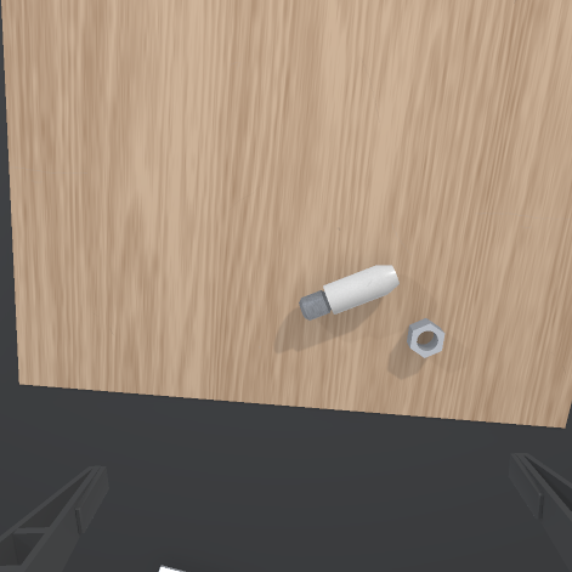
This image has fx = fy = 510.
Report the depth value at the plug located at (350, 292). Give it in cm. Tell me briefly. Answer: Depth: 23.8 centimeters.
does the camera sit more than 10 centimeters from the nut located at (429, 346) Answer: Yes.
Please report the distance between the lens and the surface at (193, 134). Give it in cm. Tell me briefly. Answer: About 23.4 centimeters.
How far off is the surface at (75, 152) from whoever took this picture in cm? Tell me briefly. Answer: Depth: 23.7 centimeters.
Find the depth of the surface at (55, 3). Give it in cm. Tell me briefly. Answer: 22.0 centimeters or so.
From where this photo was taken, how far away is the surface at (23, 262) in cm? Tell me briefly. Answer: 25.2 centimeters or so.
